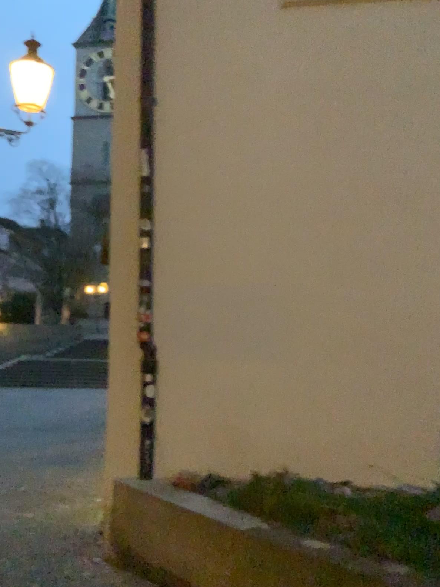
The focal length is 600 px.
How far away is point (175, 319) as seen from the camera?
4.56 metres

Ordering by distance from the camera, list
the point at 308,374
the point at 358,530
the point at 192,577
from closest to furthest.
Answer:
the point at 358,530
the point at 192,577
the point at 308,374

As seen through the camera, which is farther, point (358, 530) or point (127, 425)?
point (127, 425)

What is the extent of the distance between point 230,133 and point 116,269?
1.37m

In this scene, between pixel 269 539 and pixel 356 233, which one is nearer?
pixel 269 539

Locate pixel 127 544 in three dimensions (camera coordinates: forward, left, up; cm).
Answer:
(431, 66, -180)

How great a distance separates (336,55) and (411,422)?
2.80m

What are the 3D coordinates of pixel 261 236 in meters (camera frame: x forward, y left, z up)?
(4.52, -0.32, 0.44)

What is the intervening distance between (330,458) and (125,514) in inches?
60.6

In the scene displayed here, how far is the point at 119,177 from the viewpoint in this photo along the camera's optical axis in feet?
15.0

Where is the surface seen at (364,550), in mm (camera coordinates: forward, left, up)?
(2958, -710, -1262)

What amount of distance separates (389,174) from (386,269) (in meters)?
0.71

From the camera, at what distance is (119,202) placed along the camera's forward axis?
15.0 feet

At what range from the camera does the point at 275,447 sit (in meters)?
4.42

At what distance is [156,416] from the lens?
14.8ft

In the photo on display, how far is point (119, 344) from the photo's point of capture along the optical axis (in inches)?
174

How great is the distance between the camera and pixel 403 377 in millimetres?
4333

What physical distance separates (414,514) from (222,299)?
201 centimetres

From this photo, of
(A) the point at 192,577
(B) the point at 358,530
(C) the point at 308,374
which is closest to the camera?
(B) the point at 358,530

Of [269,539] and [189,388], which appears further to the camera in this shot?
[189,388]

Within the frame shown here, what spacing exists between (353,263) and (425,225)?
0.59 m

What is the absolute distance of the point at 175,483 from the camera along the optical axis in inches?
174

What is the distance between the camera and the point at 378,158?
444cm
